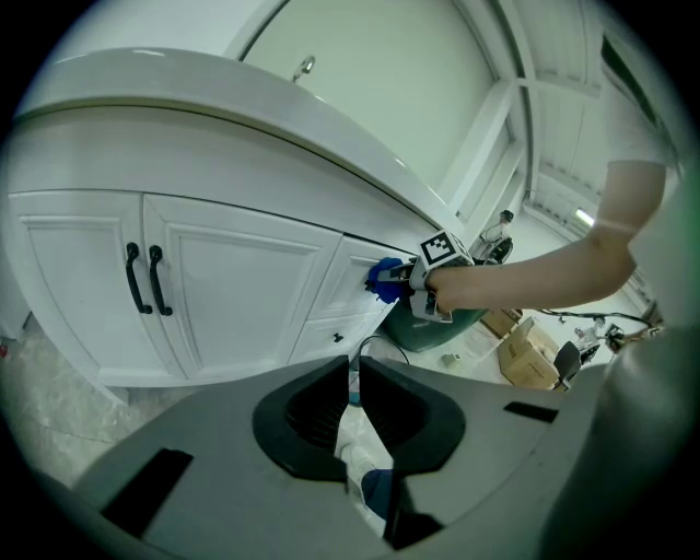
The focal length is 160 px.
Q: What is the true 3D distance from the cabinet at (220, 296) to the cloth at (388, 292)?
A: 32.6 cm
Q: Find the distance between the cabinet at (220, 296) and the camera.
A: 22.3 cm
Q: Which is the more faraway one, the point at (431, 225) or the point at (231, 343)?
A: the point at (431, 225)
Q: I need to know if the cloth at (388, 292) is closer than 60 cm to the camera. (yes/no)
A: yes
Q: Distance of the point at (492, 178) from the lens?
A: 158.3 cm
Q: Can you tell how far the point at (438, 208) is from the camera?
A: 29.7 cm
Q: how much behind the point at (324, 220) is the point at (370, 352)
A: 45.3 cm
